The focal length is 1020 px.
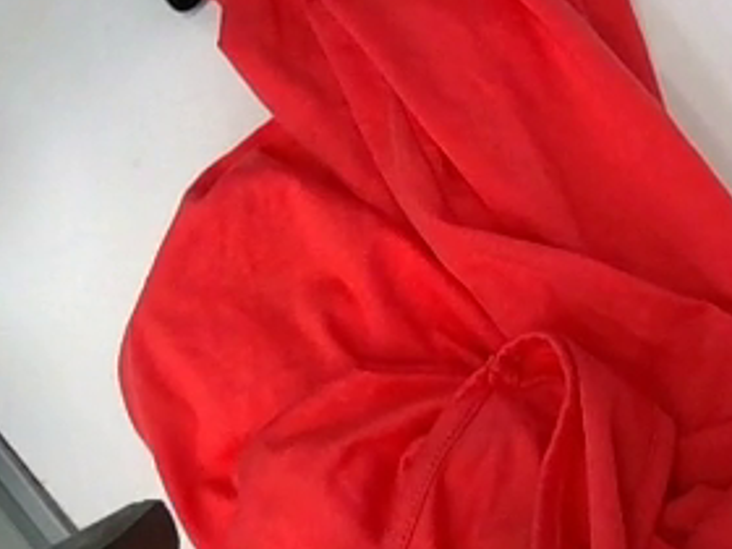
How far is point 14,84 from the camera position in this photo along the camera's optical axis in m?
0.534

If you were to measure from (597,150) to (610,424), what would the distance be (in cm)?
10.4

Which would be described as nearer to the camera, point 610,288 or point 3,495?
point 610,288

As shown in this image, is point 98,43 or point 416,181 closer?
point 416,181

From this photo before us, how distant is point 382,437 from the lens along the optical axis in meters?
0.348

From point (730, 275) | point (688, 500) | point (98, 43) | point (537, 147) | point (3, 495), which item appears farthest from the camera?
point (98, 43)

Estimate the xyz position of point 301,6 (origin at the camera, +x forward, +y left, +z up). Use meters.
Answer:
(0.435, 0.024, 0.107)

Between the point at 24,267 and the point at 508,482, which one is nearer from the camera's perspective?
the point at 508,482

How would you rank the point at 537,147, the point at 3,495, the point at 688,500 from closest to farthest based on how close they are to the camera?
1. the point at 688,500
2. the point at 537,147
3. the point at 3,495

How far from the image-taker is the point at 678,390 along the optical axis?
33.0cm

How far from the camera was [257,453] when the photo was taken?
37.0 cm

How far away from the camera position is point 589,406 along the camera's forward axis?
310 millimetres

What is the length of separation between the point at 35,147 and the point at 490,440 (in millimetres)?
295

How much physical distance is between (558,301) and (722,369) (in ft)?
0.196

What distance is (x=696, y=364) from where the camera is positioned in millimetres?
329

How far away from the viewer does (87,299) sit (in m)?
0.477

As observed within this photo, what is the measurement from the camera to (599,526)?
0.292 m

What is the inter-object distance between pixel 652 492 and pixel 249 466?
14.7 centimetres

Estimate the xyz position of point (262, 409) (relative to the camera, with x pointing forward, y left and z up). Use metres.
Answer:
(0.386, 0.038, -0.051)

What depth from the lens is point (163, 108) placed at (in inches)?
19.22

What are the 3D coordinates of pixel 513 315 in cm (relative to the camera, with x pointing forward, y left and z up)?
(35.3, -5.2, -1.4)

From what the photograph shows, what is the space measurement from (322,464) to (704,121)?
7.37 inches

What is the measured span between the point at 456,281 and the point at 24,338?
0.733 ft
